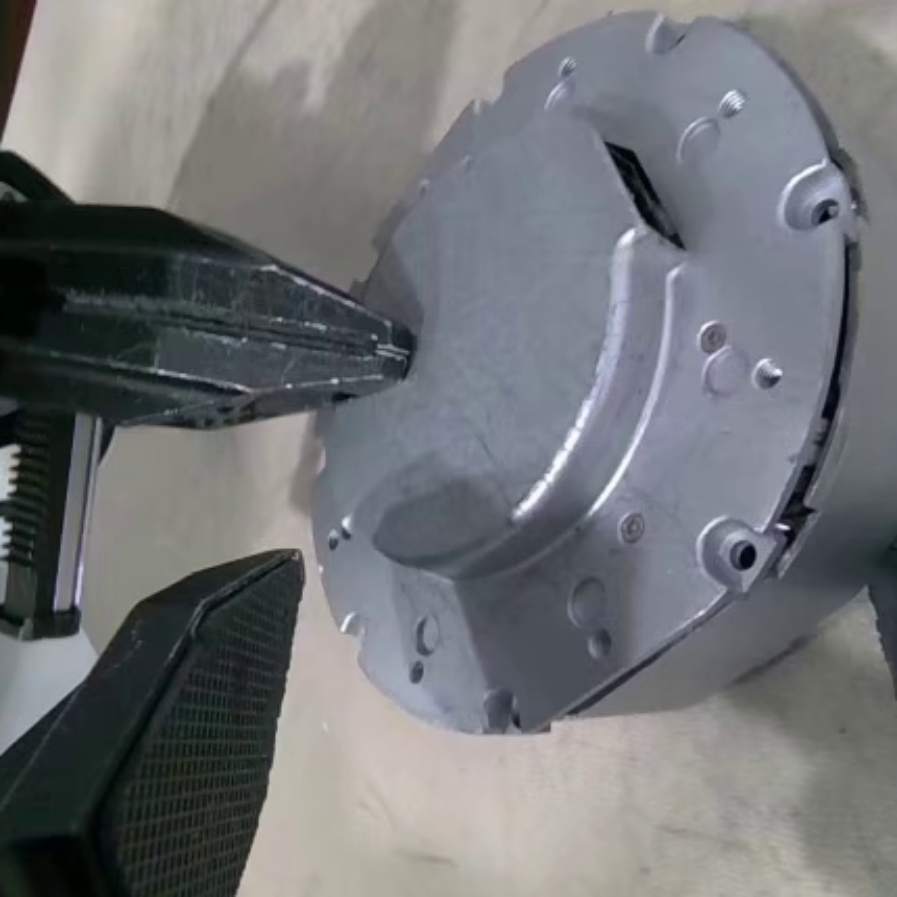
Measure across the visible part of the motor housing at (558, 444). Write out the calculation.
Actual size ≈ 9.0 cm
Edges: (353, 634), (856, 170)
Size in the image = √((856 − 353)² + (634 − 170)²) = 684 px
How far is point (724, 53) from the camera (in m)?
0.091
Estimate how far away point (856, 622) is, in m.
0.101
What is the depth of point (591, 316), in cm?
9.4
